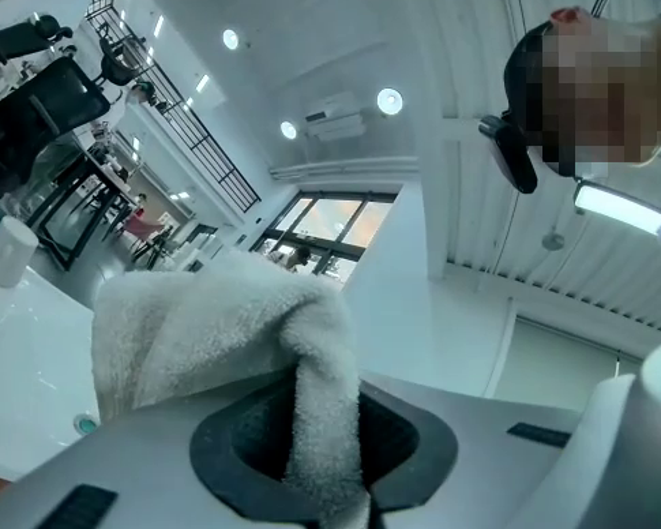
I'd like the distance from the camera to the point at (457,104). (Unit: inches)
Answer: That's 40.8 inches.
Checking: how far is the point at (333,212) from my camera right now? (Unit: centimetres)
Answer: 427.9 centimetres or so.
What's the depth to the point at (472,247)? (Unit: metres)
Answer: It's roughly 2.084 metres from the lens.
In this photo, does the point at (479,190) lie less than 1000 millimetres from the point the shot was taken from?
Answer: no
